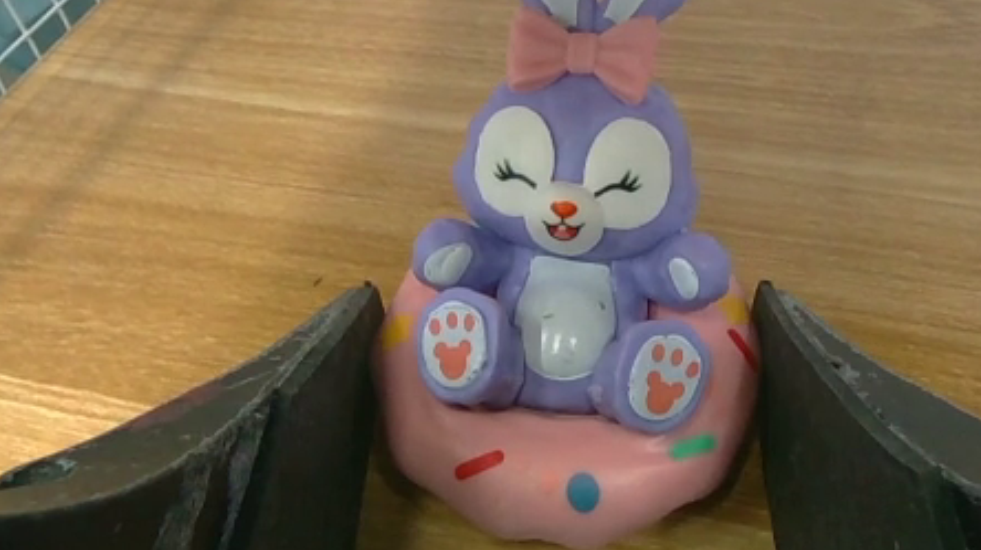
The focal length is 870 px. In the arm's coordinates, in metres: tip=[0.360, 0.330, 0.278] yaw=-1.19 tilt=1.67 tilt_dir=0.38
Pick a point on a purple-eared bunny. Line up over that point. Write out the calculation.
Purple-eared bunny: at (562, 208)
Going straight down, the gripper lands at: (572, 308)
Gap right in the picture ≈ -0.001 m
Gap up in the picture ≈ -0.005 m, after correcting for the viewing angle (in raw pixels, the point is above the landing spot)
Picture right, in the arm's axes = (cos(yaw), sin(yaw)) = (cos(-1.19), sin(-1.19)) = (0.372, -0.928)
Picture up, in the arm's axes = (-sin(yaw), cos(yaw)) = (0.928, 0.372)
Move = gap right × picture right + gap up × picture up = -0.001 × (0.372, -0.928) + (-0.005) × (0.928, 0.372) = (-0.005, -0.001) m
Goal = tip + move = (0.360, 0.330) + (-0.005, -0.001) = (0.355, 0.329) m
Length of the move = √((-0.005)² + (-0.001)²) = 0.005 m
Lined up before moving (within 0.02 m)? 0.005 < 0.02, so yes
